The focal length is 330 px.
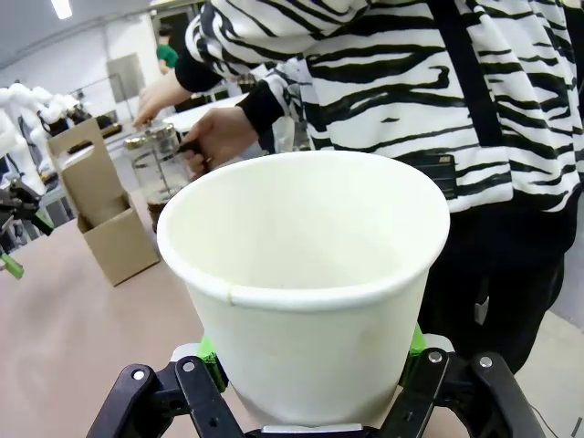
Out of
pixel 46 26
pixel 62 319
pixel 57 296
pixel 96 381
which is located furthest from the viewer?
pixel 46 26

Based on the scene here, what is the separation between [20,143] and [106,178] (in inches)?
66.77

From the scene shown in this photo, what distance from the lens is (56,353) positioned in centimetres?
32.2

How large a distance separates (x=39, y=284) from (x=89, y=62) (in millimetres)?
5611

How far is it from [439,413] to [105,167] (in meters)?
0.514

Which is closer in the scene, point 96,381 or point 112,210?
point 96,381

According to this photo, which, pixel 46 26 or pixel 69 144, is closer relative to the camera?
pixel 69 144

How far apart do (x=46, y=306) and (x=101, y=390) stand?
0.803 feet

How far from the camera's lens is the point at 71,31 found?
389.9 cm

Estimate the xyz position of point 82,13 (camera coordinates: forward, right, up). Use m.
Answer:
(3.615, -3.242, 3.305)

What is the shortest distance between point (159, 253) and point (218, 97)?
4742mm

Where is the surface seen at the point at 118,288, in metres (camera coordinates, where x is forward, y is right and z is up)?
(0.420, -0.246, -0.088)

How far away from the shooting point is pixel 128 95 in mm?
4963

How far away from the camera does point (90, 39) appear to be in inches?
164.46

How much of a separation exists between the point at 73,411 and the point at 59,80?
5879 millimetres

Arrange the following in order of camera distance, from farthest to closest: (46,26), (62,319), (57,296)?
(46,26), (57,296), (62,319)

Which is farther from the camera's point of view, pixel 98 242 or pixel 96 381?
pixel 98 242

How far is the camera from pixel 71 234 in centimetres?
63.1

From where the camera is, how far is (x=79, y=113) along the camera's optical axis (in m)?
1.704

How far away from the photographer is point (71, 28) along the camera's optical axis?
12.527 ft

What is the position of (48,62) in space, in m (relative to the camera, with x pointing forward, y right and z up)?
(3.870, -3.960, 2.675)

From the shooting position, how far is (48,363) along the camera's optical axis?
1.008 feet

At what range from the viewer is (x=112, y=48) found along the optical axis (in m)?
4.482
